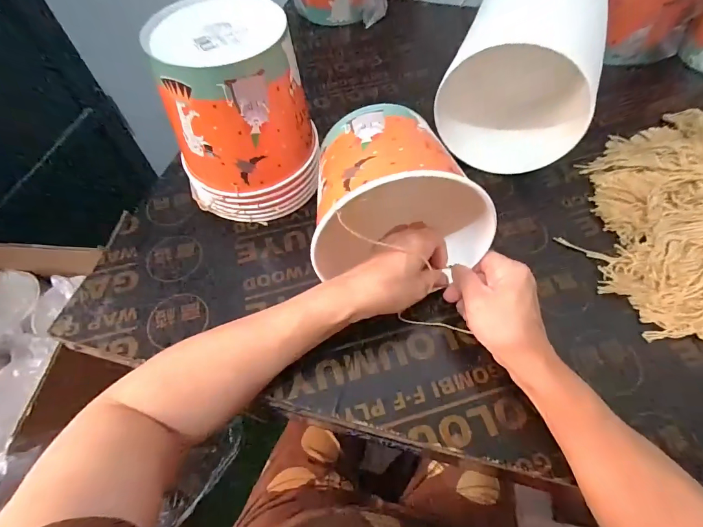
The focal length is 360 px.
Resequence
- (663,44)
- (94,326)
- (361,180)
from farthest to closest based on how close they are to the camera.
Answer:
(663,44), (94,326), (361,180)

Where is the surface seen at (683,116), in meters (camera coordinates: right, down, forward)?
(0.466, -0.205, 0.515)

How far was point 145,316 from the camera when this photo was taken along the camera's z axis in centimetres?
38.2

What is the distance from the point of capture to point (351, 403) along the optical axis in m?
0.34

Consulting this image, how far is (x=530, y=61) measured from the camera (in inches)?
18.89

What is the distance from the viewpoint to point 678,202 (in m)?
0.41

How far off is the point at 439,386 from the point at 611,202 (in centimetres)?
31.3

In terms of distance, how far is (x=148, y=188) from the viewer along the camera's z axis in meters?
1.24

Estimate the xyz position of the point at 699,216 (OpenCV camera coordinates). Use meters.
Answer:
(0.381, -0.051, 0.400)

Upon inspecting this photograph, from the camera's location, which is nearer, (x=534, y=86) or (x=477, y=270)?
(x=477, y=270)

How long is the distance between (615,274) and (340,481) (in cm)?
44.2

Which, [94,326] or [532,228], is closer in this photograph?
[94,326]

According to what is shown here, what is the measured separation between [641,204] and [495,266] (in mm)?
231

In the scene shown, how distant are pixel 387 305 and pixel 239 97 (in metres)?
0.23

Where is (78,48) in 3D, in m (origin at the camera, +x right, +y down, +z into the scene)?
(-0.781, -0.614, 1.042)

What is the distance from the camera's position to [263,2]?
1.171 feet

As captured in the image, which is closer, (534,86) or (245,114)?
(245,114)

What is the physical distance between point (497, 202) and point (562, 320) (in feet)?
0.55

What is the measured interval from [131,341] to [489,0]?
0.62 metres

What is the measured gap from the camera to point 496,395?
1.108 ft

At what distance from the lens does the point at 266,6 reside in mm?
354

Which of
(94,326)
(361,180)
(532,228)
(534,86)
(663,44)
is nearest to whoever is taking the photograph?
(361,180)

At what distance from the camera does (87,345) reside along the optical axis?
1.228 ft
